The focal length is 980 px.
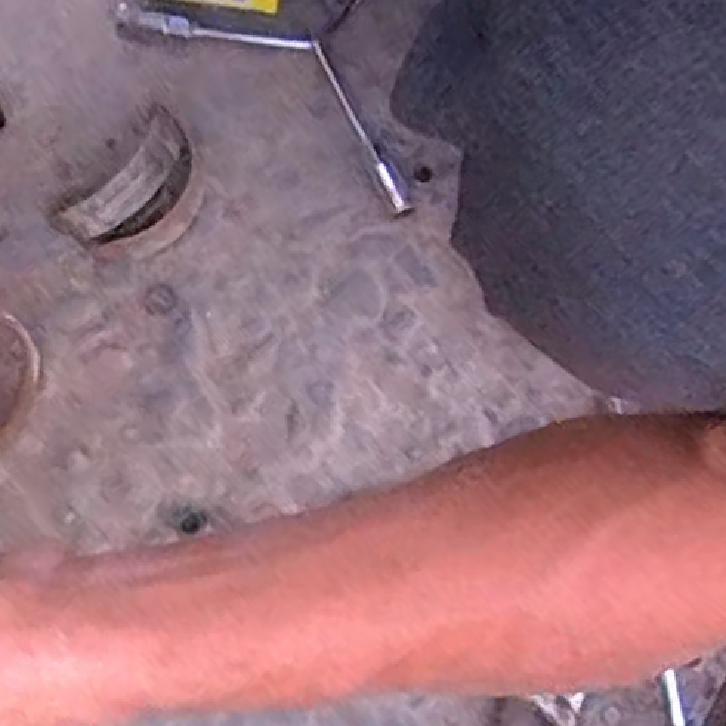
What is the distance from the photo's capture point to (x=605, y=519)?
310mm

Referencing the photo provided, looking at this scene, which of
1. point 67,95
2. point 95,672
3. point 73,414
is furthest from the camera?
point 67,95

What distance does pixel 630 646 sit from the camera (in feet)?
1.02

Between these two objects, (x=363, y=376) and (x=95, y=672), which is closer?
(x=95, y=672)

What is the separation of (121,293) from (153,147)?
9.4 centimetres

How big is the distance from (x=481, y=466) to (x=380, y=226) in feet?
1.05

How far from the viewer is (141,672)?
0.887 ft

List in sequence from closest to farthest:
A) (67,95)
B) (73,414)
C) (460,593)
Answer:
1. (460,593)
2. (73,414)
3. (67,95)

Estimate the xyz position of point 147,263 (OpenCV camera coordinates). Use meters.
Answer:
(-0.136, -0.063, 0.606)

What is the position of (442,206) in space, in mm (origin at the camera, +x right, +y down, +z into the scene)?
(51, -102, 638)

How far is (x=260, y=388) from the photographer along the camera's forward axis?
587mm

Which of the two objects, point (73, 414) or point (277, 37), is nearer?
point (73, 414)

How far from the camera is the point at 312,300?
1.986 feet

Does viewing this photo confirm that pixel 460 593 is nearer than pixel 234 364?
Yes

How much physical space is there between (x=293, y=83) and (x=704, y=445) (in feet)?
1.36

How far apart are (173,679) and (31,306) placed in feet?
1.22

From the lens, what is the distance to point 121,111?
64.5cm

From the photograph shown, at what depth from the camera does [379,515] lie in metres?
0.32

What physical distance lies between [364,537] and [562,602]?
0.06 meters

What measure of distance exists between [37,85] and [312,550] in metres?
0.47

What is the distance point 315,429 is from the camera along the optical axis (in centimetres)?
58.2

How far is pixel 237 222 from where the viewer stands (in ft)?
2.03

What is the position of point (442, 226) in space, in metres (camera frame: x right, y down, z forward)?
(0.050, -0.087, 0.631)
